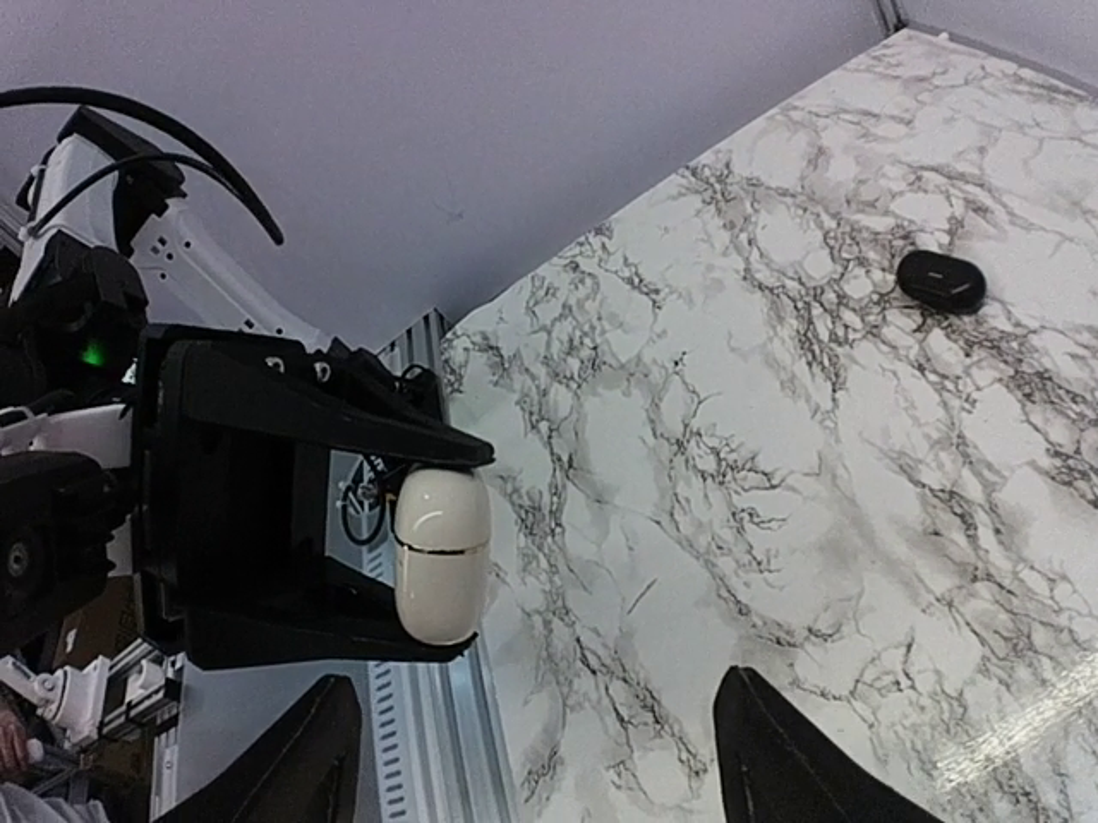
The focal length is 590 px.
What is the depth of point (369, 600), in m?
0.17
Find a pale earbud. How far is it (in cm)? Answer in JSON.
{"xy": [443, 518], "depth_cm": 12.8}
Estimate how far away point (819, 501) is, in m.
0.32
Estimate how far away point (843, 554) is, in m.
0.29
